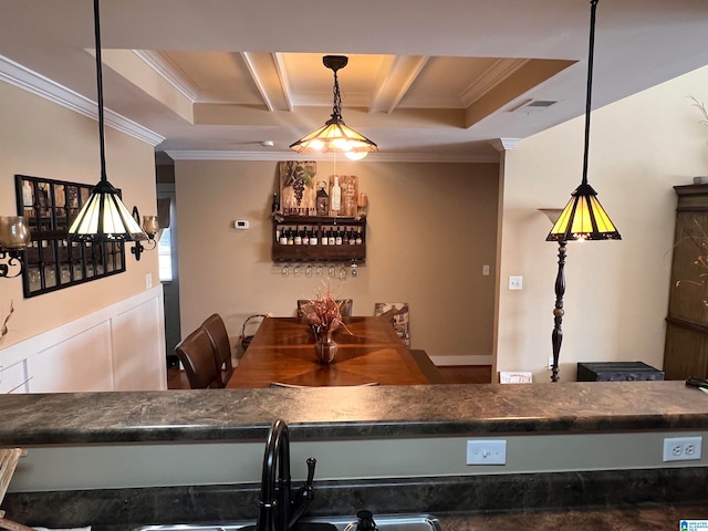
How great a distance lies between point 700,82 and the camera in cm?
341

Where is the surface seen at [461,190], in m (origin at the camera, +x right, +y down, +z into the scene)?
(1.21, -0.84, 4.80)

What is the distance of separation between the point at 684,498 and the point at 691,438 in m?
0.16

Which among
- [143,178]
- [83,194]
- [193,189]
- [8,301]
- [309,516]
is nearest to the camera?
[309,516]

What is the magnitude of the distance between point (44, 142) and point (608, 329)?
4.28 metres

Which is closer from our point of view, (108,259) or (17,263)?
(17,263)

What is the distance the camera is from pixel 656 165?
11.6 feet

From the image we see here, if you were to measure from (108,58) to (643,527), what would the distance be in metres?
2.62

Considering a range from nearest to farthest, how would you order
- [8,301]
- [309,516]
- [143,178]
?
[309,516] → [8,301] → [143,178]

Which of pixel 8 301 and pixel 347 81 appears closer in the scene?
pixel 8 301

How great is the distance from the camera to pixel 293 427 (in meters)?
1.07

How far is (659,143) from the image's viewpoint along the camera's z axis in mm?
3504

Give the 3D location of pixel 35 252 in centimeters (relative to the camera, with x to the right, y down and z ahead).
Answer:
(-161, -6, 215)

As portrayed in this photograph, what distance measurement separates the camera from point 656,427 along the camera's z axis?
3.78ft

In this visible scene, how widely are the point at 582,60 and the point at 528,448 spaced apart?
168 centimetres

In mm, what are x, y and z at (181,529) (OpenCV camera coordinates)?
(-427, 655, 1058)

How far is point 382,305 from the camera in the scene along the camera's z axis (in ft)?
15.9

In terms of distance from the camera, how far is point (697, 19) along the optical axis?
1.51 meters

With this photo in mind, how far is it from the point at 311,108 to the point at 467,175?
220 centimetres

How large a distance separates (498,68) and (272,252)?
2.94 meters

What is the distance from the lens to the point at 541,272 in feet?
11.9

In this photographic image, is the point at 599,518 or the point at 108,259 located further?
the point at 108,259

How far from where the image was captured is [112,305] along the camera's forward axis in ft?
9.64
